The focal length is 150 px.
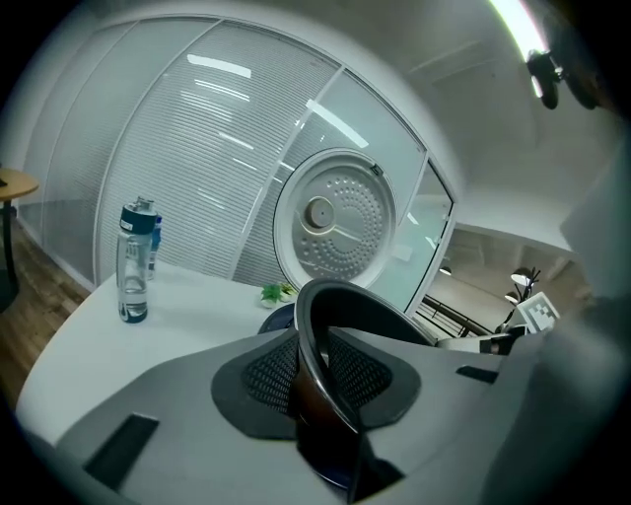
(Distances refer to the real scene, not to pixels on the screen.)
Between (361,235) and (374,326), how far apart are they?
0.530 ft

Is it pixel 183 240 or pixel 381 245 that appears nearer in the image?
pixel 381 245

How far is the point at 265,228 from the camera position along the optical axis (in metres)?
0.849

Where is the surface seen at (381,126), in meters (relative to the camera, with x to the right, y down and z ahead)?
(0.528, -0.992, 0.899)

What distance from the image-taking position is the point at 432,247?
1.617 m

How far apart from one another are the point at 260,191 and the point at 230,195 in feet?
0.554

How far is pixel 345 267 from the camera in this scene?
0.898 feet

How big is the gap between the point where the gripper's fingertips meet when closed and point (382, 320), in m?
0.115

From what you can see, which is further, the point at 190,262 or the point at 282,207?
the point at 190,262

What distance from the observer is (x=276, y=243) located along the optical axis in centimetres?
18.9

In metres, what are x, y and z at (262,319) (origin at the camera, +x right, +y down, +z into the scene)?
(-0.163, 0.211, 0.449)

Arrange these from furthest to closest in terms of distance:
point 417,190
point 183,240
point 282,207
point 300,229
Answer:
point 417,190, point 183,240, point 300,229, point 282,207

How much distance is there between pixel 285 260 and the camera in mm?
202

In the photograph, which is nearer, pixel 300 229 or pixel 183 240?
pixel 300 229

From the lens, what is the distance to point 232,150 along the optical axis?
65.5 cm

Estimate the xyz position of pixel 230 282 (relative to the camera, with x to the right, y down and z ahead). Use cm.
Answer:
(-33.7, 11.7, 55.9)

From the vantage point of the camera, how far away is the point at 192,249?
2.356 ft

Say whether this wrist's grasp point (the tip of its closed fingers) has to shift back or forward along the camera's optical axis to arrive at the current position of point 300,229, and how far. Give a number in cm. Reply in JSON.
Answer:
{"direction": "forward", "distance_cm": 10.2}

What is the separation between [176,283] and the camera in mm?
378

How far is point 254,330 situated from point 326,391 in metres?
0.375

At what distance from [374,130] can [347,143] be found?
293 millimetres

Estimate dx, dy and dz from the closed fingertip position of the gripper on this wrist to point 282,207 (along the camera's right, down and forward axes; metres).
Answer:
(-0.047, -0.112, 0.073)

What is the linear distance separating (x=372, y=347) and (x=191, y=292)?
0.521 meters

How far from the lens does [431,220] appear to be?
1.491 m

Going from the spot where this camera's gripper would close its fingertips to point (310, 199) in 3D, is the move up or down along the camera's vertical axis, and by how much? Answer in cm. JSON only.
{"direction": "up", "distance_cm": 13.1}

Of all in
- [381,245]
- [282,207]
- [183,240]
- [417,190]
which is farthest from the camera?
[417,190]

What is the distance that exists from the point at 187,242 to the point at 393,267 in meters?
1.873
